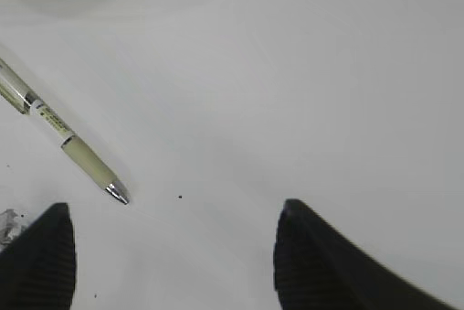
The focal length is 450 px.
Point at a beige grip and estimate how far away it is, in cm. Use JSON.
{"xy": [76, 148], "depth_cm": 28.1}
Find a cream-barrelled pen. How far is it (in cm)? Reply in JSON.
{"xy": [6, 82], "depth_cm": 28.8}
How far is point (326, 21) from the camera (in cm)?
29.6
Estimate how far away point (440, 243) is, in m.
0.276
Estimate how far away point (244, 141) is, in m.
0.288
